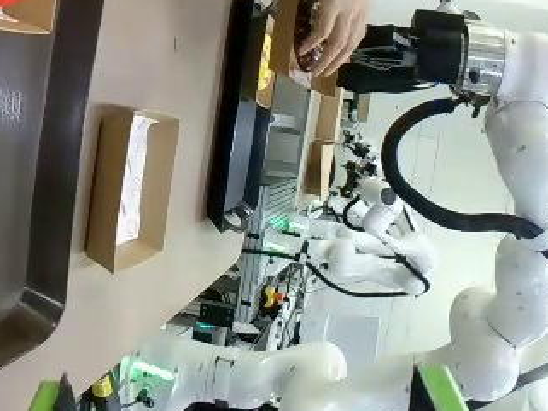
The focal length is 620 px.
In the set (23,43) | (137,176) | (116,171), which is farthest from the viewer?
(137,176)

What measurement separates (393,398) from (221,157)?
0.480 m

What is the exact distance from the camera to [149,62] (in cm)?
62.7

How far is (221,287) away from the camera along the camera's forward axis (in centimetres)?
278.0

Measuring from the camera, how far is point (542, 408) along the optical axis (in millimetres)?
3811

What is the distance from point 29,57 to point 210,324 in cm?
249.7

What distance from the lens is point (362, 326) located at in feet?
9.667

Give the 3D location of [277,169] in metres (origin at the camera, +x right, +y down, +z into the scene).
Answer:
(0.016, -0.164, 2.831)

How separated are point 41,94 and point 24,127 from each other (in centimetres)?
2.9

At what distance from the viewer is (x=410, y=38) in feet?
2.388

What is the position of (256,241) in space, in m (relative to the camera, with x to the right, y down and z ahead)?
(-0.070, 0.149, 2.562)

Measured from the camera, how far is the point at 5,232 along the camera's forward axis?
0.394 metres

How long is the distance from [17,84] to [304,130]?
232.2 centimetres

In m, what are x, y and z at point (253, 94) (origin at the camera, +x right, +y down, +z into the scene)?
(-0.032, -0.177, 0.978)

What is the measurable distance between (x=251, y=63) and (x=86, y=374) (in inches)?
22.01

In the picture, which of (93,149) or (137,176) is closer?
(93,149)

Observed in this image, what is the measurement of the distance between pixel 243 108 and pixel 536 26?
415.9cm

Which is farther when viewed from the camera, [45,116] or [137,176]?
[137,176]

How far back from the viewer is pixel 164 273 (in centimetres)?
78.9

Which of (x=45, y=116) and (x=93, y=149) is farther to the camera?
(x=93, y=149)

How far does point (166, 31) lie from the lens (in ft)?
2.183

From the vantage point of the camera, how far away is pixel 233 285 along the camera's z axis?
269.3cm

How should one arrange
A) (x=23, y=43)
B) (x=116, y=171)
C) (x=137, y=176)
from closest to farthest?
(x=23, y=43)
(x=116, y=171)
(x=137, y=176)
